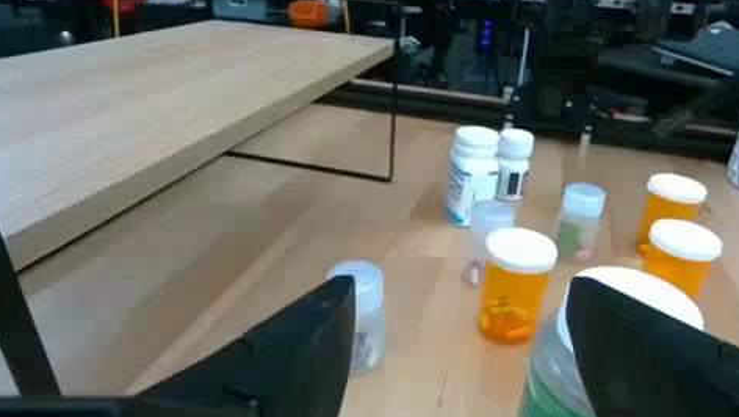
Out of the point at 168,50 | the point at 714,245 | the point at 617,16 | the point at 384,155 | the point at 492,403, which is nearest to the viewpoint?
the point at 492,403

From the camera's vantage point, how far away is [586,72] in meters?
0.563

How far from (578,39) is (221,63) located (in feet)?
1.243

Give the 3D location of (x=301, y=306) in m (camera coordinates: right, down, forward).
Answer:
(-0.012, 0.018, 0.091)

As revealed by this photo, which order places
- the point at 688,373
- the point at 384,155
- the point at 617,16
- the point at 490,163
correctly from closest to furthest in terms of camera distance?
the point at 688,373
the point at 490,163
the point at 617,16
the point at 384,155

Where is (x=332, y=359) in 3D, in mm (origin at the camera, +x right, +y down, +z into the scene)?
(-6, 27, 91)

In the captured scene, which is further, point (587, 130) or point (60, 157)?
point (587, 130)

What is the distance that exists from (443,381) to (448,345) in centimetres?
3.2

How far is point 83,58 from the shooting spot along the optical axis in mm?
360

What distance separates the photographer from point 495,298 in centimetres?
32.4

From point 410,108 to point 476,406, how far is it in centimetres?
56.6

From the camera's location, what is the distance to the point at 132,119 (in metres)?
0.255

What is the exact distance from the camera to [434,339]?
0.338 m

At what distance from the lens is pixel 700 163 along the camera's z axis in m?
0.663

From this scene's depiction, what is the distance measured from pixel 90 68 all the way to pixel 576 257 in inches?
15.34

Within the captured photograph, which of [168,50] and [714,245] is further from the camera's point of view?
[168,50]

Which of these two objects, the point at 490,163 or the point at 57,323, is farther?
the point at 490,163

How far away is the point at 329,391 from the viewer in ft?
0.294

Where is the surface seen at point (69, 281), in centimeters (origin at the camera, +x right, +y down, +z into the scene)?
(-21.7, 5.3, 38.6)

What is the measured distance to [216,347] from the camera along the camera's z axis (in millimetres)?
330

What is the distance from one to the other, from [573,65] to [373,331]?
1.396ft

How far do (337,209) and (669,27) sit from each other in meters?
0.411

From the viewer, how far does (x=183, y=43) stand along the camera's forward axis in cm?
42.4
